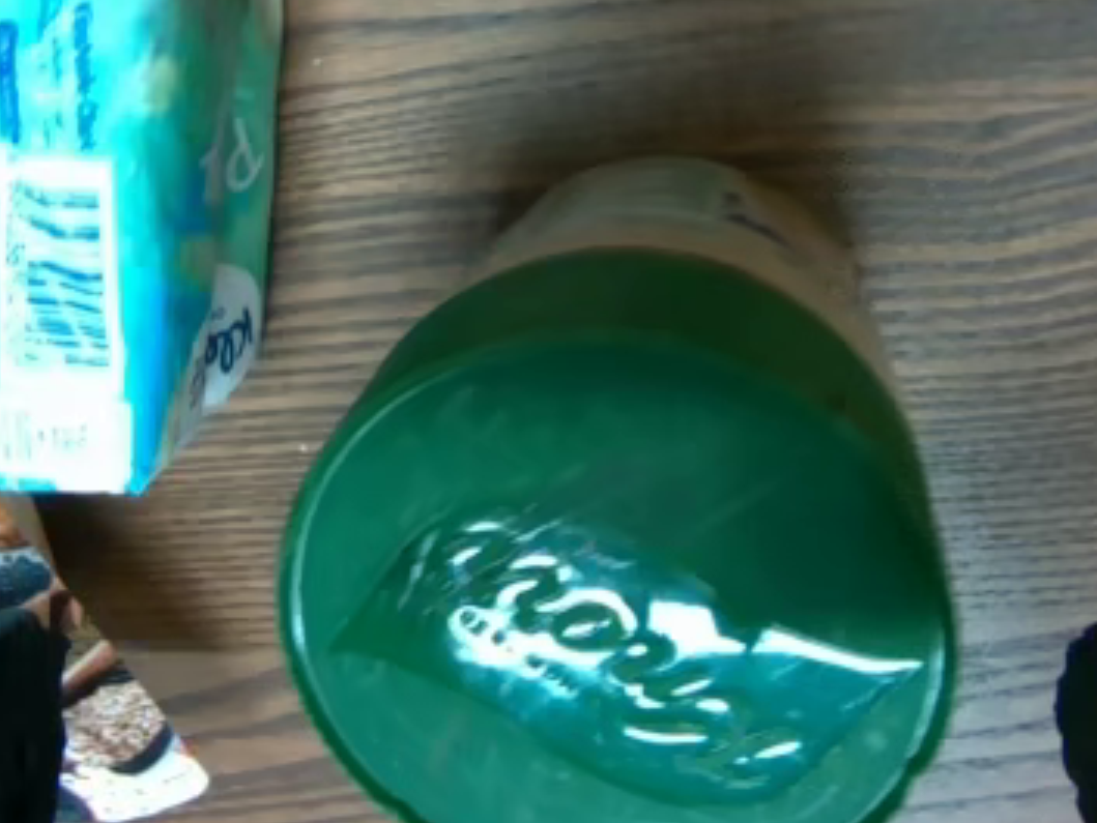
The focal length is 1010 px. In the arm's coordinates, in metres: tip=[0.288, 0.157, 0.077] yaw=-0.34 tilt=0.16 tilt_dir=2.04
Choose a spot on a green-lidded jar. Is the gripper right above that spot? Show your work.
Green-lidded jar: pixel (619, 619)
Spot straight below the gripper: (586, 664)
Error right in the image: about 0.003 m
Error up in the image: about 0.005 m
Image right, in the arm's axes = (cos(yaw), sin(yaw)) = (cos(-0.34), sin(-0.34)) = (0.943, -0.333)
Image up, in the arm's axes = (-sin(yaw), cos(yaw)) = (0.333, 0.943)
Move = error right * image right + error up * image up = 0.003 * (0.943, -0.333) + 0.005 * (0.333, 0.943) = (0.004, 0.004) m
New position = tip + move = (0.288, 0.157) + (0.004, 0.004) = (0.292, 0.161) m
Distance to move = sqrt(0.004^2 + 0.004^2) = 0.006 m
Lined up (within 0.02 m)? 0.006 < 0.02, so yes
